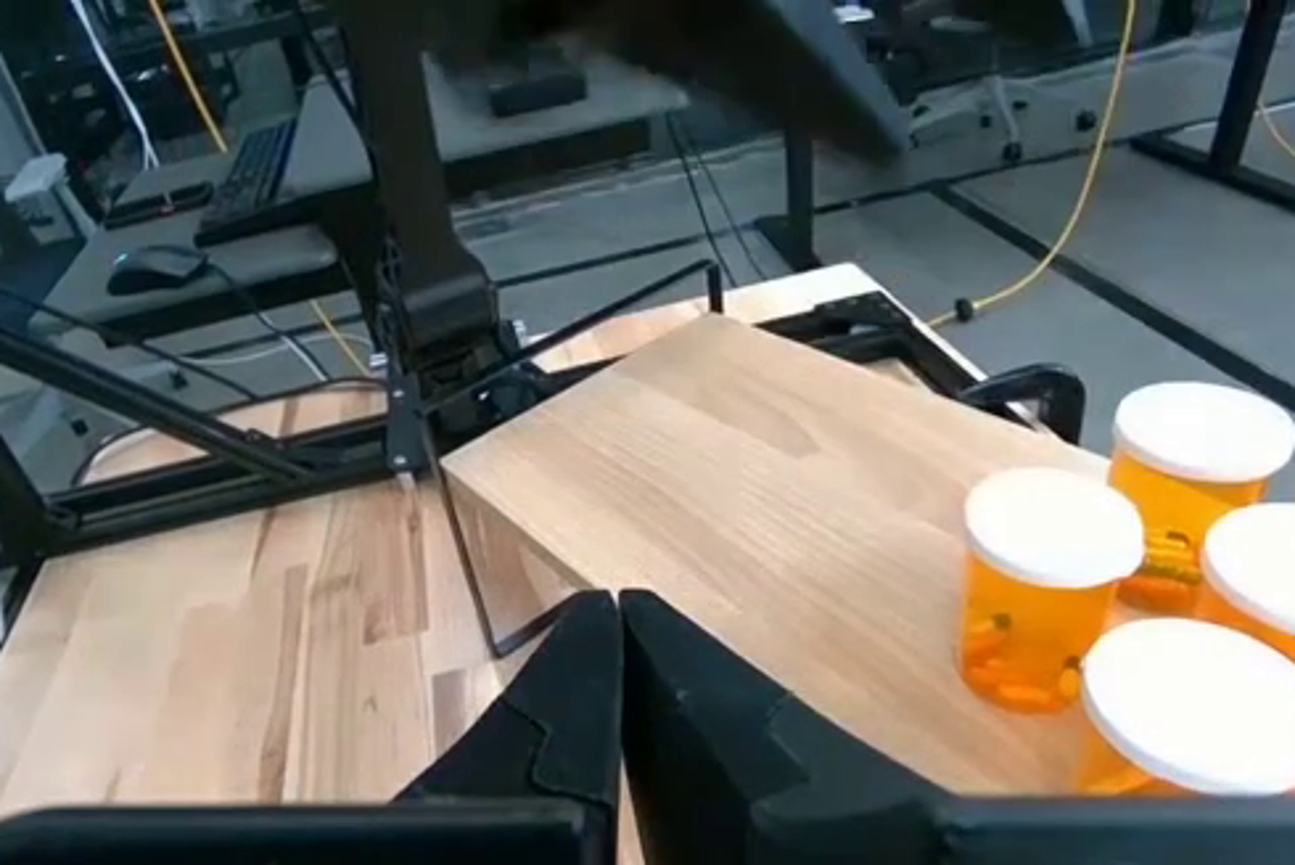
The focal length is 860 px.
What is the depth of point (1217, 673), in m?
0.195
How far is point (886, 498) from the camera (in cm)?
35.6
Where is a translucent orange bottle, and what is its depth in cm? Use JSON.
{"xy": [1047, 519], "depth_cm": 24.4}
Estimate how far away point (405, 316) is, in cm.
60.8
